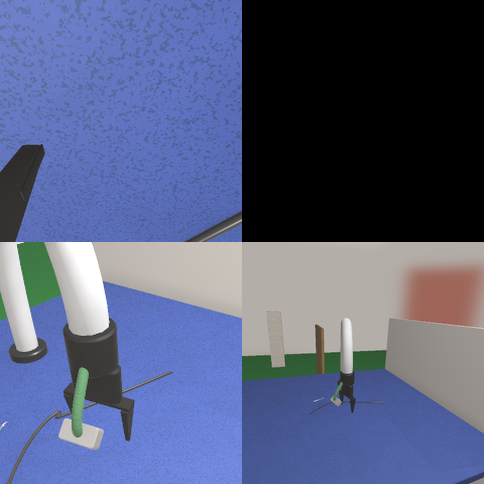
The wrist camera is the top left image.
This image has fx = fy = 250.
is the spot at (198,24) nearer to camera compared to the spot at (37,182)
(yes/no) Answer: yes
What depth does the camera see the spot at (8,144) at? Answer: About 103 millimetres.
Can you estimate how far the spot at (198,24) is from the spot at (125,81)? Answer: Roughly 29 millimetres in a straight line.
